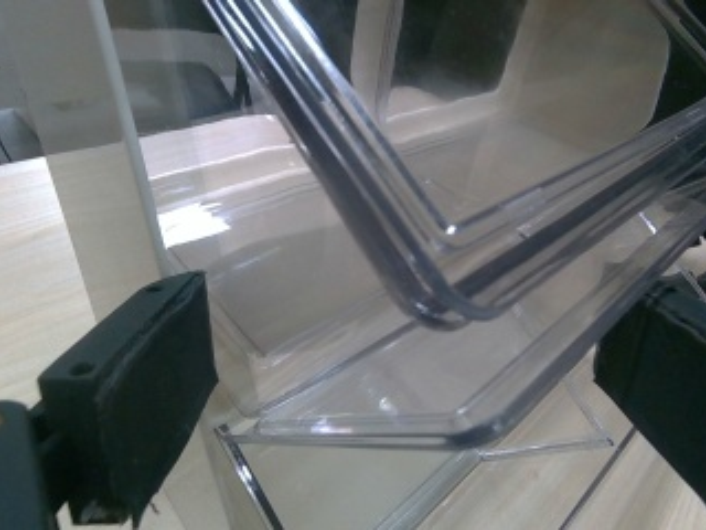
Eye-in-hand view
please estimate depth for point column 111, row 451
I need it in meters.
Around 0.064 meters

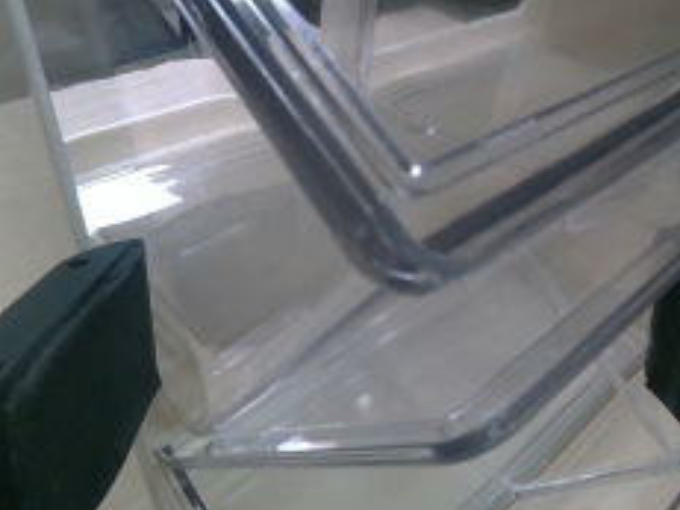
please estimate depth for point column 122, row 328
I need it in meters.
Around 0.086 meters

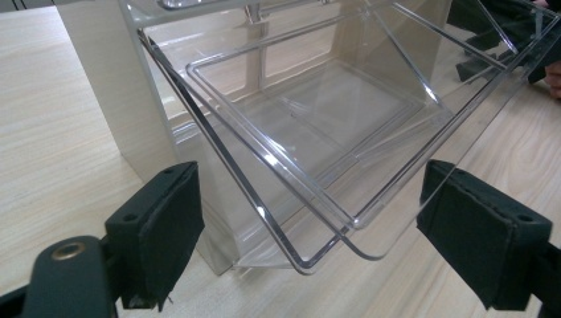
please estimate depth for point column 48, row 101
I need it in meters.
Around 0.244 meters

